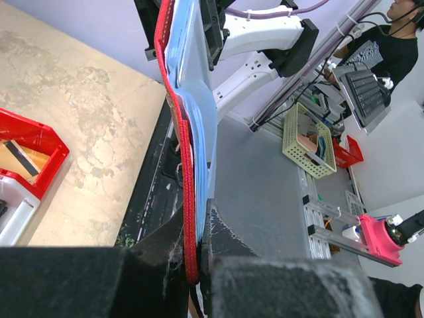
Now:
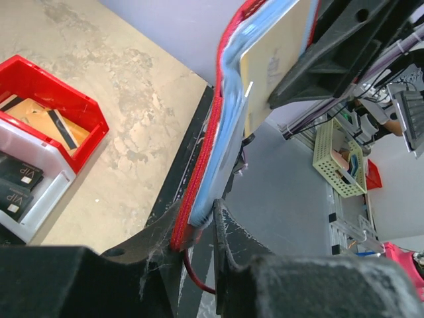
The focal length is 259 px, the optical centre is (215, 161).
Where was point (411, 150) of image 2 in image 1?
[362, 127]
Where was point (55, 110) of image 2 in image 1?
[12, 140]
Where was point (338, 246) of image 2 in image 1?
[313, 226]
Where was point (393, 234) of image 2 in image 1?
[379, 204]
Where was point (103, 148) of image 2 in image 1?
[67, 170]
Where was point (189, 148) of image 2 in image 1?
[155, 155]
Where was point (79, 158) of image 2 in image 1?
[41, 183]
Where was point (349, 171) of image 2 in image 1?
[318, 153]
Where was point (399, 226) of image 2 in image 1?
[383, 196]
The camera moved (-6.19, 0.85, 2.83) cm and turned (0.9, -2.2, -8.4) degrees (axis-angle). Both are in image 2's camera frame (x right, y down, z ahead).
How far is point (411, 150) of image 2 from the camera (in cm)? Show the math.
In image 1: (362, 127)
Lens distortion: small
Corrected for the turn = (362, 127) rotated by (-0.9, 2.2, 8.4) degrees = (378, 153)
Disparity in x = 378 - 411 = -33 px
Pixels from centre = 378 - 215 = 163 px
Depth = (focal length * move right - pixels from centre * move ahead) / disparity = (259 * (-6.19) - 163 * 2.83) / (-33) = (-1603.21 - 461.29) / (-33) = -2064.5 / (-33) = 62.6 cm
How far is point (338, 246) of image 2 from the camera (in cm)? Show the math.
In image 1: (313, 226)
Lens distortion: small
Corrected for the turn = (313, 226) rotated by (-0.9, 2.2, 8.4) degrees = (314, 246)
Disparity in x = 314 - 338 = -24 px
Pixels from centre = 314 - 215 = 99 px
Depth = (focal length * move right - pixels from centre * move ahead) / disparity = (259 * (-6.19) - 99 * 2.83) / (-24) = (-1603.21 - 280.17) / (-24) = -1883.38 / (-24) = 78.5 cm
